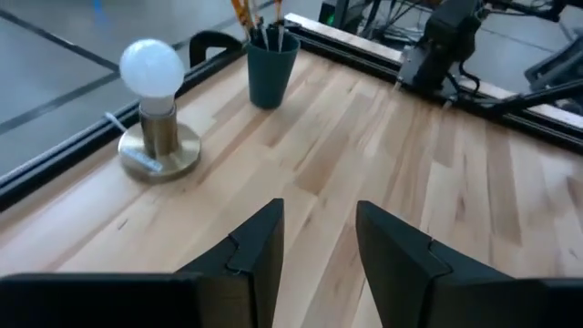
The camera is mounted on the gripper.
Operator: At what distance from the camera does the spot at 196,23 appear (centimeters)?
Robot: 269.7
Operator: Find the depth of the spot at 522,255. Give it in centimeters.
Robot: 37.0
Operator: Do you think the spot at 349,163 or the spot at 507,139 is closer to the camera?
Robot: spot at 349,163
